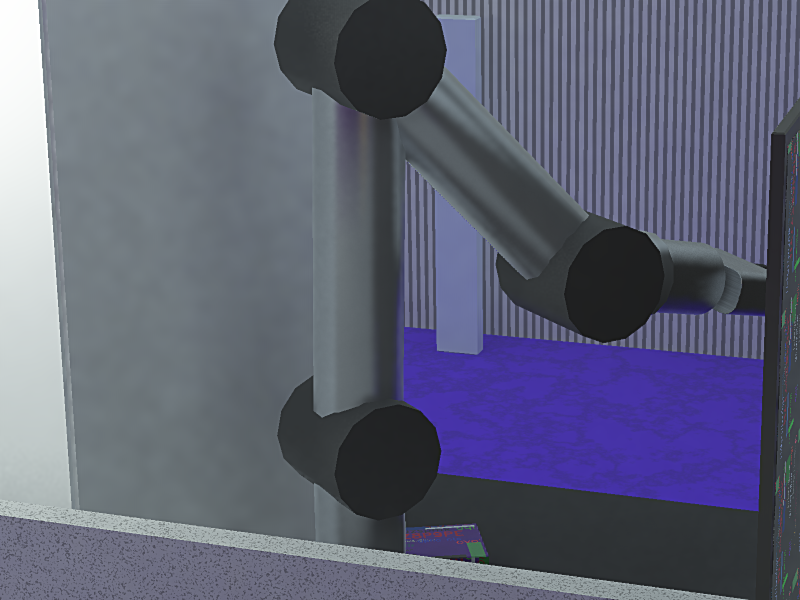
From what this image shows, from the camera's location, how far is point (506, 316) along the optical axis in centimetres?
524.0

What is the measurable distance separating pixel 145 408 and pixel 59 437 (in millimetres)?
96

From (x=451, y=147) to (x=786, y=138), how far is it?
0.401 meters

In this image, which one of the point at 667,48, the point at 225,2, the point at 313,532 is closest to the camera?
the point at 225,2

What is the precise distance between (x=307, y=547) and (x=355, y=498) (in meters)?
0.464

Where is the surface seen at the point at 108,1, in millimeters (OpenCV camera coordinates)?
(-201, -205, 1429)

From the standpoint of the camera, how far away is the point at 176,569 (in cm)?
110.6

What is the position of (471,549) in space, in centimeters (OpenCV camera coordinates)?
(6.2, 21.5, 178.7)

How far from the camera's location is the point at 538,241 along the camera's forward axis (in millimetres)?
1556

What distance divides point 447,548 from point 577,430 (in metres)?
2.816

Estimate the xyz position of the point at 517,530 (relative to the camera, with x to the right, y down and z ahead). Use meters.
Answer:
(0.107, 0.210, 1.896)

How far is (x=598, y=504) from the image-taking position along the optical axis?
6.406ft

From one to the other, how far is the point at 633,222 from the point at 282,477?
3398 millimetres

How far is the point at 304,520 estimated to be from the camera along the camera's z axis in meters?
1.786

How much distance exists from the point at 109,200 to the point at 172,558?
16.40 inches

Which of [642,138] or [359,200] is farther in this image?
[642,138]

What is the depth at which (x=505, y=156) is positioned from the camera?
1536 mm

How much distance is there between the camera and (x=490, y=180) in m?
1.532

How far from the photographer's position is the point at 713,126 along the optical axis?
4.921 metres

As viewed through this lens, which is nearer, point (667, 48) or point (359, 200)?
point (359, 200)

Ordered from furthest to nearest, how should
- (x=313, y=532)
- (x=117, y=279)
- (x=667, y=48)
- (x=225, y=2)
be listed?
(x=667, y=48)
(x=313, y=532)
(x=225, y=2)
(x=117, y=279)

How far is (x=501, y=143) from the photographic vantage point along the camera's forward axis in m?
1.537
